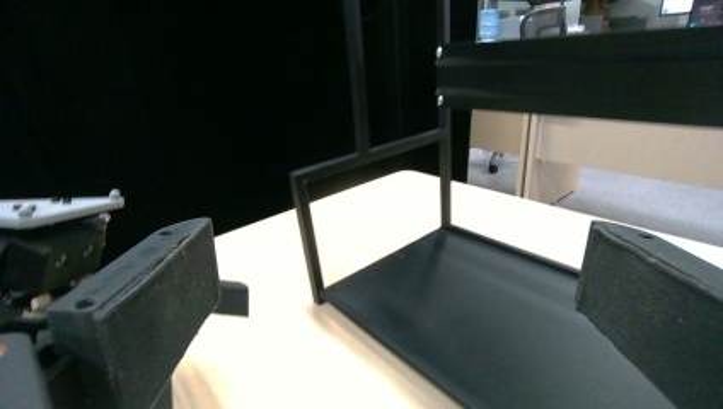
Guess how far point 196,278 is from the lens. Tell me briefly. Answer: Close to 0.085 m.
Which is closer to where the photo was taken from, point 575,154 or point 444,65? Tell me briefly. Answer: Point 444,65.
Give the 3D distance separating point 300,266 and point 196,278. Tell me briefly. Answer: roughly 0.338 m
Check whether point 300,266 lies at a greater depth than point 480,86. (Y/N) Answer: Y
depth of point 444,53
Tell me briefly. Answer: Somewhere near 0.371 m.
Point 517,104 closer than 0.1 m to the lens? (Y/N) Answer: N
